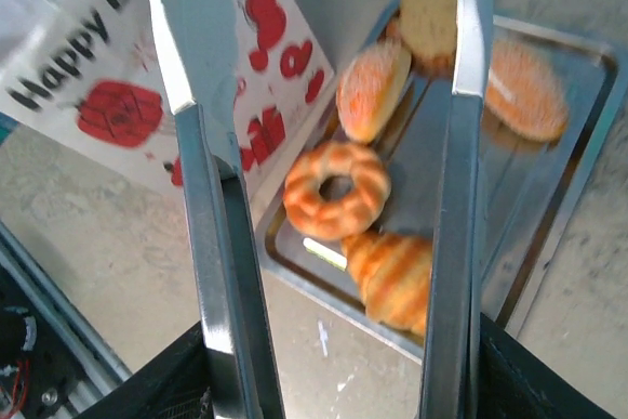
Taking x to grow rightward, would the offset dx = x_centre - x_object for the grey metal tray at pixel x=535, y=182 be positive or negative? negative
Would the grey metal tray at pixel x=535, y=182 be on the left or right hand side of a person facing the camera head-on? left
